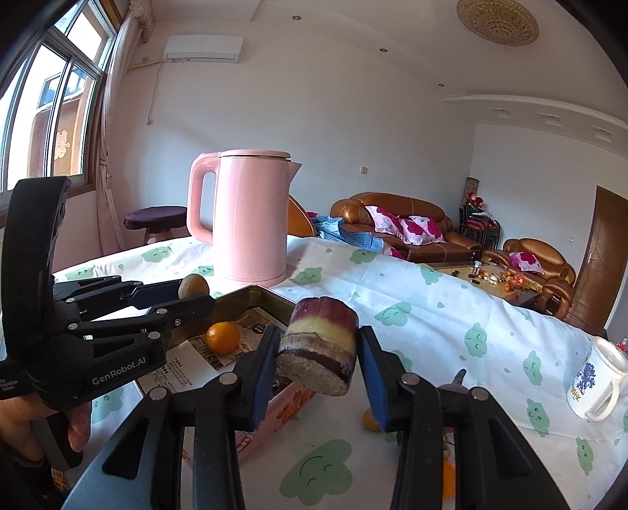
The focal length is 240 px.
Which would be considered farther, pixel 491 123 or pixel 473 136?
pixel 473 136

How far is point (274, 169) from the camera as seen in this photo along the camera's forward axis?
1.131ft

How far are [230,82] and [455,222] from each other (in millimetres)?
4079

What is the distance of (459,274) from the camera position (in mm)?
1583

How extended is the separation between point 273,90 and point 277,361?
2.74m

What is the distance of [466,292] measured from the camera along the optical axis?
0.36 m

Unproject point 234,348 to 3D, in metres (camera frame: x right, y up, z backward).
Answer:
(-0.090, -0.086, -0.242)

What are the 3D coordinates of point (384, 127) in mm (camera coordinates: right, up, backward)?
(880, 1873, -2681)

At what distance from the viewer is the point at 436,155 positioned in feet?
10.49

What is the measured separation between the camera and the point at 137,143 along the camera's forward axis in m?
1.60

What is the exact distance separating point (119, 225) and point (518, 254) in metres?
4.83

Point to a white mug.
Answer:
[597, 383]

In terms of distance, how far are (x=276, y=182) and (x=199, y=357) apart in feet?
0.90

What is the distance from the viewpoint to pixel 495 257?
8.597ft

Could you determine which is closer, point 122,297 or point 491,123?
point 122,297

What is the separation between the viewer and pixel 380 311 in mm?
376

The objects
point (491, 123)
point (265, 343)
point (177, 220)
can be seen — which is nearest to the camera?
point (265, 343)

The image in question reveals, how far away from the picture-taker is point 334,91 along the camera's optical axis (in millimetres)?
2243
